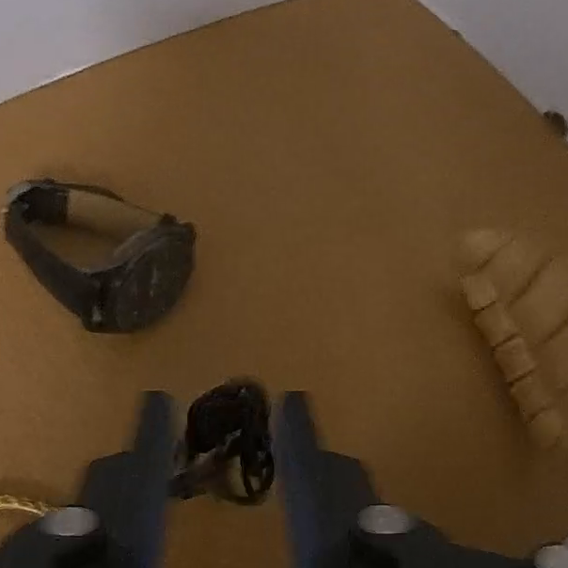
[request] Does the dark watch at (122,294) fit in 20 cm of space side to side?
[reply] yes
